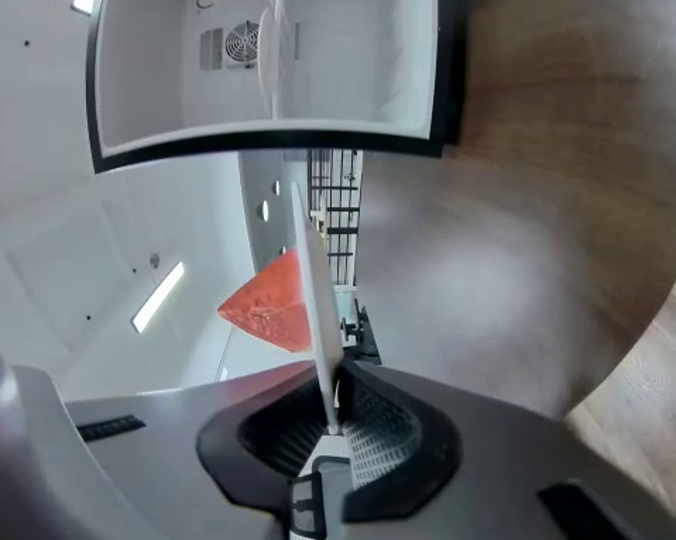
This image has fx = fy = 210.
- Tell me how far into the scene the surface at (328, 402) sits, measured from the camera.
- 94 millimetres
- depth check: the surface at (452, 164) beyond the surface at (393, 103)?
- no
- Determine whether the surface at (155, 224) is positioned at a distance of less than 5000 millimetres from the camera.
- yes
